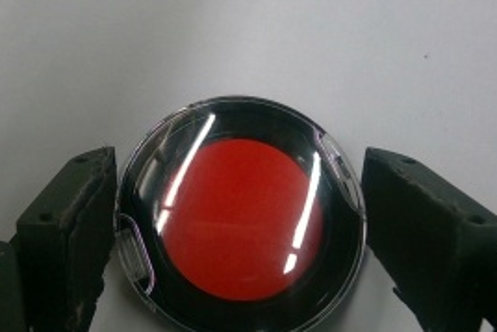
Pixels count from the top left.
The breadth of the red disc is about 0.034 meters.
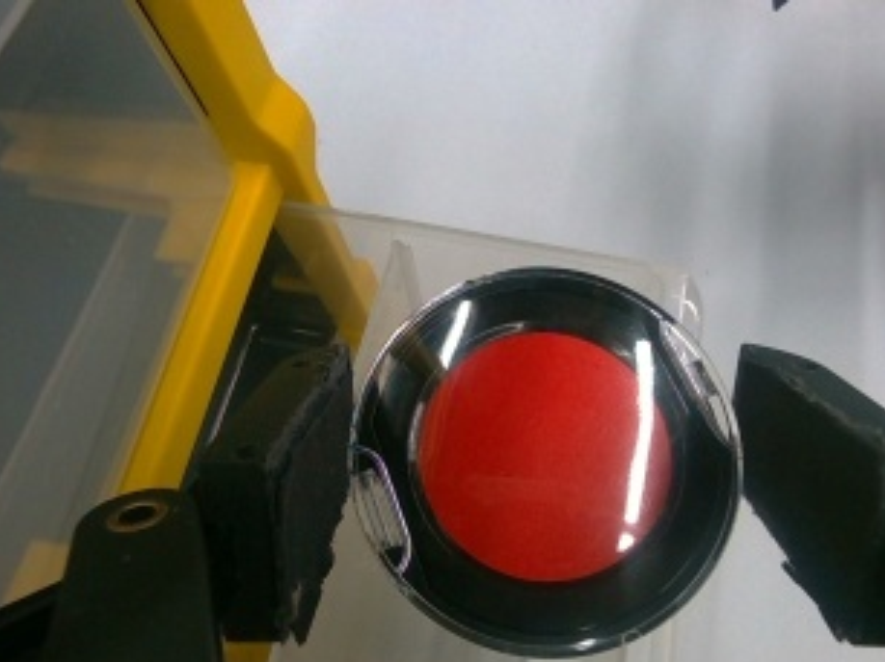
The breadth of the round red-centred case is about 0.055 meters.
